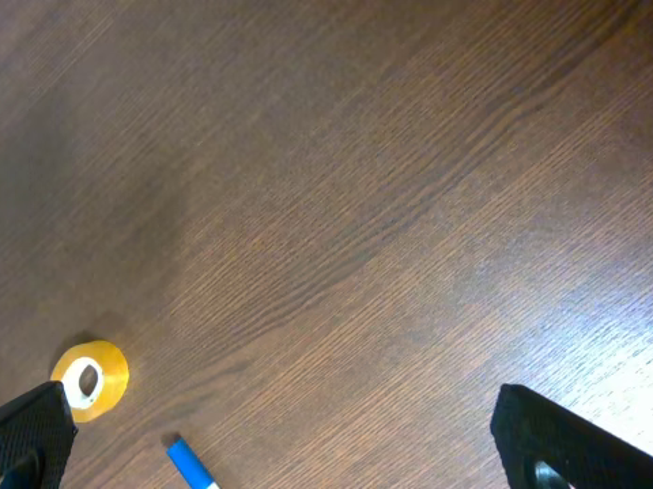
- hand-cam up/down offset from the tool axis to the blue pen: down 0.197 m
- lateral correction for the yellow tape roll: left
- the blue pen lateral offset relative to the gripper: left 0.070 m
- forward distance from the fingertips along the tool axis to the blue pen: 0.148 m
